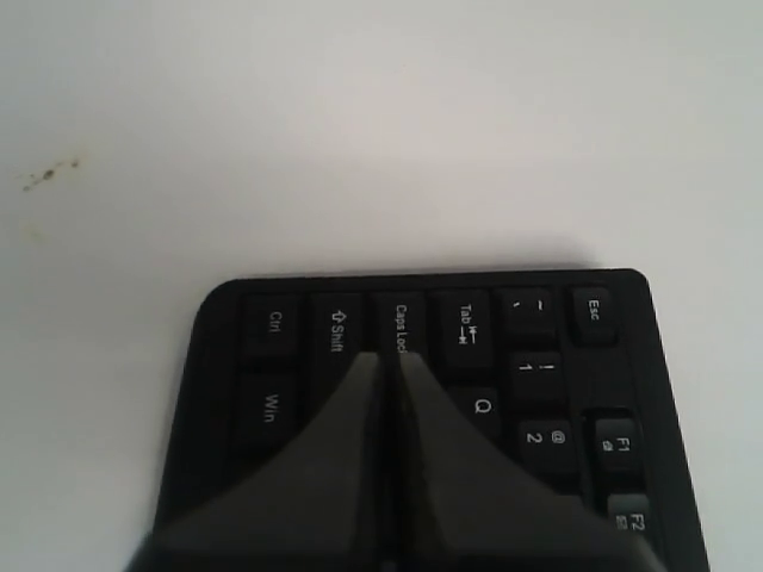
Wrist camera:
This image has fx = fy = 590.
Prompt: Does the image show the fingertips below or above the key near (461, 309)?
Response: The fingertips appear below the key near (461, 309) in the image.

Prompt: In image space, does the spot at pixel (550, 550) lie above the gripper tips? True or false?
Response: False.

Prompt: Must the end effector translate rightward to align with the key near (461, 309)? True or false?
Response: true

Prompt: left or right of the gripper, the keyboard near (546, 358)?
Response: For the keyboard near (546, 358), it's right.

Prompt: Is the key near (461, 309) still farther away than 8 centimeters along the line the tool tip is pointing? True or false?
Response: false

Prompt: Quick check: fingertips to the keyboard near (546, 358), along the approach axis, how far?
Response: Something like 0.045 meters.

